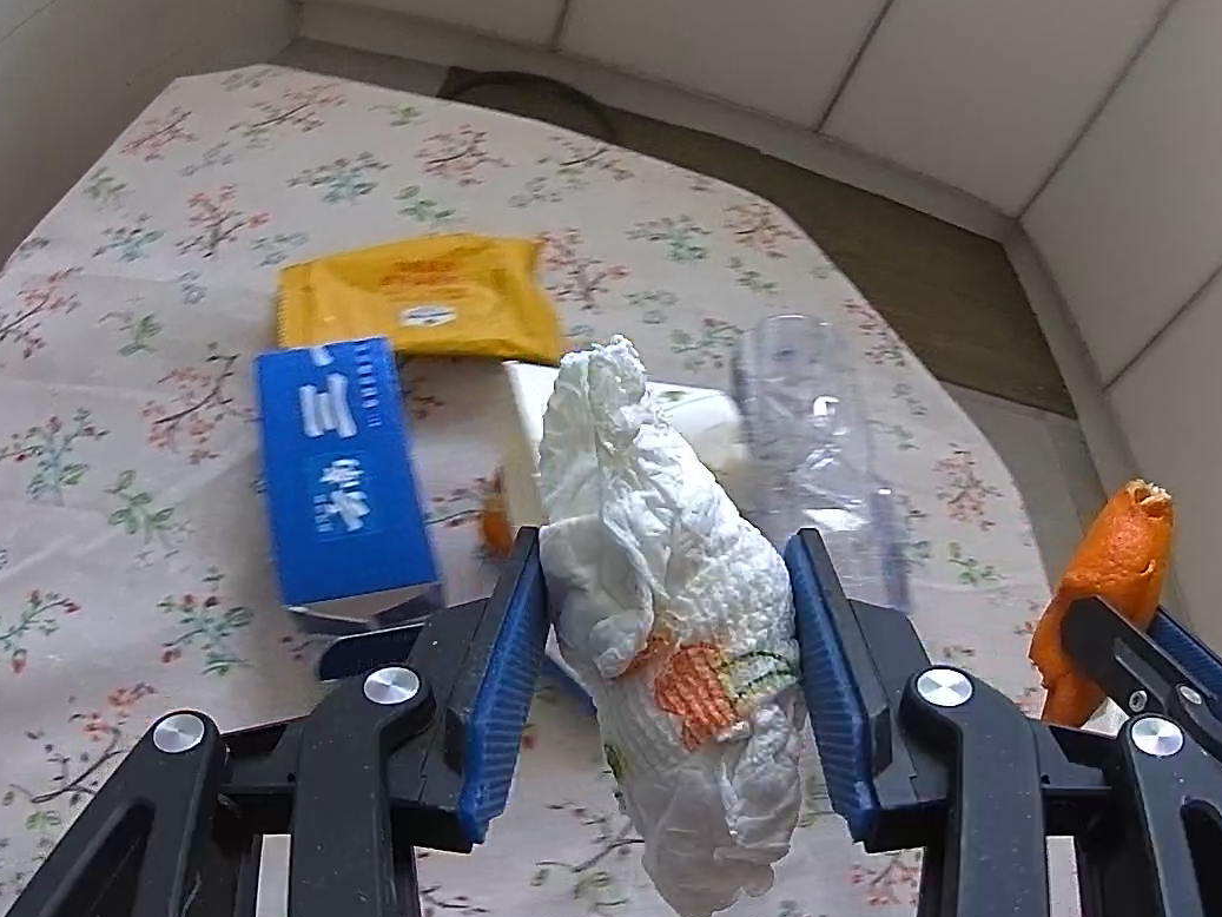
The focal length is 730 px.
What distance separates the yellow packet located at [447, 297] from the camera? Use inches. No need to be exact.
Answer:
It's roughly 13 inches from the lens.
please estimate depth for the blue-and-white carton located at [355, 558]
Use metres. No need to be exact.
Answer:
It's about 0.22 metres away.
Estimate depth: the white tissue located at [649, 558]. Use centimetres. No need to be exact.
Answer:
That's 10 centimetres.
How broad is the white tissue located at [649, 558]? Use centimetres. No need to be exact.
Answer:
It measures about 4 centimetres.
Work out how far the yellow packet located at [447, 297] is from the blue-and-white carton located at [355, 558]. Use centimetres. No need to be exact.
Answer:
Approximately 14 centimetres.
